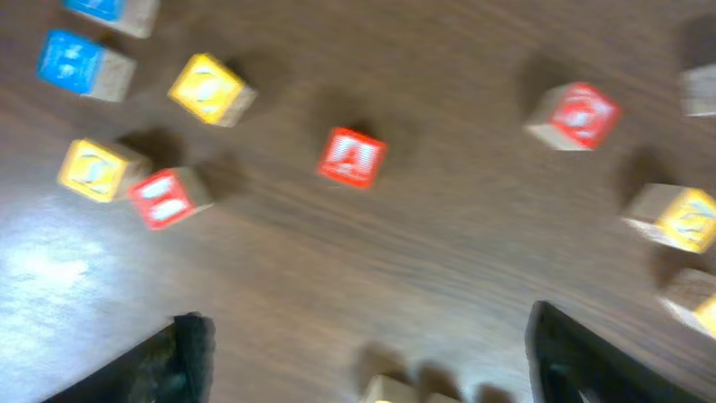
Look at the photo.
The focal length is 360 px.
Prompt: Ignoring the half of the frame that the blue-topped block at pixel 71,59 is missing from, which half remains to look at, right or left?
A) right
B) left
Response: B

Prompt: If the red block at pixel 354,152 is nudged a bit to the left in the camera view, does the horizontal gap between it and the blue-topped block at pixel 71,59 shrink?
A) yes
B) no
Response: A

